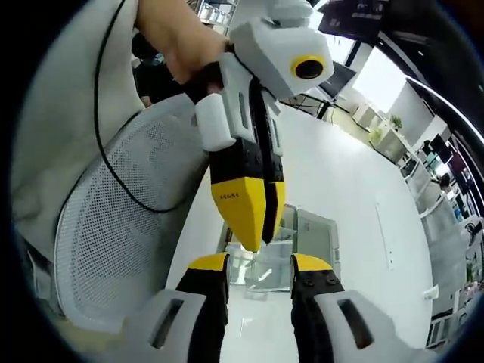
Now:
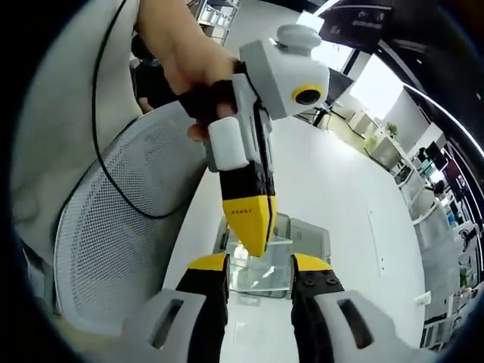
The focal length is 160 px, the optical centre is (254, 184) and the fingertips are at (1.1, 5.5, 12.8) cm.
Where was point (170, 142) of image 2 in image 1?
[172, 136]
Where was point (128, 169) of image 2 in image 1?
[130, 163]
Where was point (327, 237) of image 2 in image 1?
[335, 229]
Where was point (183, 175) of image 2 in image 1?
[187, 169]
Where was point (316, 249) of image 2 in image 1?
[324, 241]
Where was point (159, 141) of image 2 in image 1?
[161, 134]
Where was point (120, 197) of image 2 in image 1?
[122, 191]
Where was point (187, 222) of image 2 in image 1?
[191, 219]
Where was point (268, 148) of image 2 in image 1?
[275, 131]
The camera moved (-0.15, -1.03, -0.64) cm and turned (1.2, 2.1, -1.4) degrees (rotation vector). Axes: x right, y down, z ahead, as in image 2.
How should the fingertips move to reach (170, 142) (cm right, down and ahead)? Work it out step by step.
In image 1: (172, 136)
Lens distortion: too large to triangulate
Depth by eye ≈ 27.4 cm
Right of the camera ≈ -16.3 cm
Down from the camera ≈ -8.2 cm
Offset = (right, down, depth) - fingertips = (-16.3, -8.2, 27.4) - (1.1, 5.5, 12.8) = (-17.4, -13.7, 14.6) cm
Between the fingers? no
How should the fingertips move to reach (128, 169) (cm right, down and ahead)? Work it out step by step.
In image 1: (130, 163)
Lens distortion: too large to triangulate
Depth by eye ≈ 18.7 cm
Right of the camera ≈ -19.2 cm
Down from the camera ≈ -2.2 cm
Offset = (right, down, depth) - fingertips = (-19.2, -2.2, 18.7) - (1.1, 5.5, 12.8) = (-20.3, -7.7, 5.9) cm
Between the fingers? no
